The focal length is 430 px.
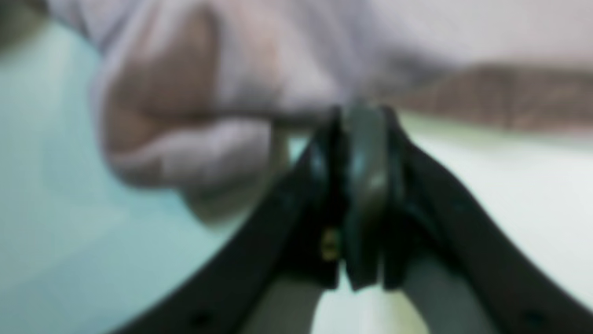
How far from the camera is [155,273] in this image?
142mm

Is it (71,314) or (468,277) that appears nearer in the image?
(468,277)

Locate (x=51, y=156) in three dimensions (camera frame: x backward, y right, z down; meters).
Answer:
(-0.143, -0.071, -0.003)

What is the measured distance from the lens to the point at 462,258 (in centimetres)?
6.5

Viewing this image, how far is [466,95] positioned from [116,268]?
118 millimetres

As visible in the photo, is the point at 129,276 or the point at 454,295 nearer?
the point at 454,295

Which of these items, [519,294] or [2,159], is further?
[2,159]

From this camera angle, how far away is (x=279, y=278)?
7.0cm

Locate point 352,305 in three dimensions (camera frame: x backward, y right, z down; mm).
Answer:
(-133, 18, 43)

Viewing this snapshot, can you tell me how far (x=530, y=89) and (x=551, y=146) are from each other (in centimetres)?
1.9

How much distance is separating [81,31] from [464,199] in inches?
4.53

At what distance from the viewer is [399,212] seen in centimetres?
8.9

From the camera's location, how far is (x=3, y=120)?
14.4cm

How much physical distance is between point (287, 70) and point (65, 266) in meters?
0.093

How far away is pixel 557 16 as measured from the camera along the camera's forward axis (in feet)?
0.359

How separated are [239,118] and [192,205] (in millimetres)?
34

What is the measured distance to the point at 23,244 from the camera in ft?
0.482

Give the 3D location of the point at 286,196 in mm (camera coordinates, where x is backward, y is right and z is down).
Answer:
(-88, -2, 6)

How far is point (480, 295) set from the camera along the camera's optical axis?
0.058 metres

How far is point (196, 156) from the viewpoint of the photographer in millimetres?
119

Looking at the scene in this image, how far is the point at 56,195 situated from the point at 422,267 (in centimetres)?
11.4
